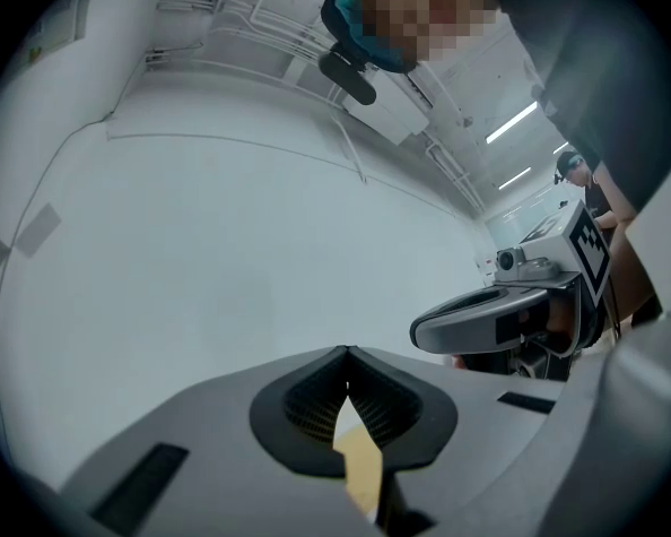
- Next: depth of point x=458, y=236 minus depth of point x=286, y=306. Measure in millimeters. Answer in JSON.
- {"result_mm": 1652}
- camera to the pale wall located at x=267, y=233 distance pls
Measure in millimeters. Answer in JSON.
- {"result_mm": 633}
- Compute the depth of point x=479, y=242 in camera coordinates. Measure in millimeters. Answer in JSON.
- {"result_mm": 3307}
- distance camera point x=331, y=132
Measure in millimeters. Answer in JSON.
- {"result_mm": 1309}
- Tell me the distance from the viewpoint to point x=235, y=267. Measure in millimeters. Answer in JSON.
- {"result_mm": 526}
